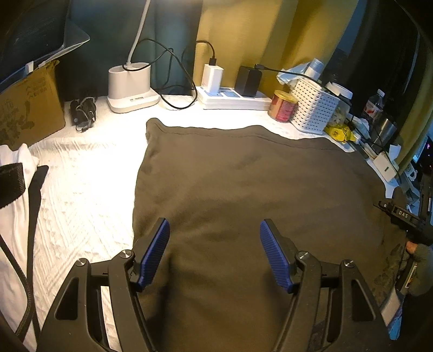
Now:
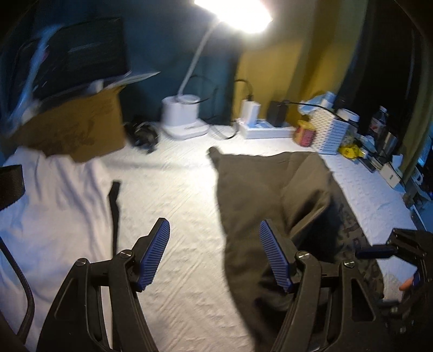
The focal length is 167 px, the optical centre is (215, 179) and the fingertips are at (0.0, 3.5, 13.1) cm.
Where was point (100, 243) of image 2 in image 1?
[18, 236]
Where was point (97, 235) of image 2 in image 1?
[16, 228]
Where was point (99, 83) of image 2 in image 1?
[31, 63]
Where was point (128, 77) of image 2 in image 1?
[60, 50]
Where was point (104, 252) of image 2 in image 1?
[20, 246]
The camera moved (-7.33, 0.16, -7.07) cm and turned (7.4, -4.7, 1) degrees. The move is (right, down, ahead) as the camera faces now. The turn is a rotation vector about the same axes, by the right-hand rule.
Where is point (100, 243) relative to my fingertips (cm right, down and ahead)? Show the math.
In image 1: (18, 236)
Lens distortion: too large to triangulate
Estimated depth ≈ 14.6 cm
Right of the camera ≈ -13.0 cm
Down from the camera ≈ 7.2 cm
From the fingertips = (right, down, depth) − fingertips = (-13.0, 7.2, 14.6) − (0.0, 3.5, 13.1) = (-13.0, 3.7, 1.5) cm
Between the fingers? no
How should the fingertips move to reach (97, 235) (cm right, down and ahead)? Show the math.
In image 1: (16, 228)
Lens distortion: too large to triangulate
Estimated depth ≈ 14.9 cm
Right of the camera ≈ -13.6 cm
Down from the camera ≈ 6.5 cm
From the fingertips = (right, down, depth) − fingertips = (-13.6, 6.5, 14.9) − (0.0, 3.5, 13.1) = (-13.6, 3.0, 1.8) cm
Between the fingers? no
